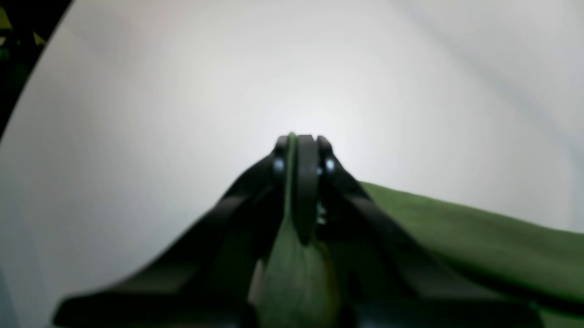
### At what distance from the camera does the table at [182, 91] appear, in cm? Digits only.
23.2

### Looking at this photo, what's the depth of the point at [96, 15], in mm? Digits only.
260

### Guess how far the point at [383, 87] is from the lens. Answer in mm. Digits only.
225

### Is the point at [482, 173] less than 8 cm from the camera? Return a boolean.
False

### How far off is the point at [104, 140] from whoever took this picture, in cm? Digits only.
22.1

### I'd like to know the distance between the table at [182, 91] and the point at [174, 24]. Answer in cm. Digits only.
8.1

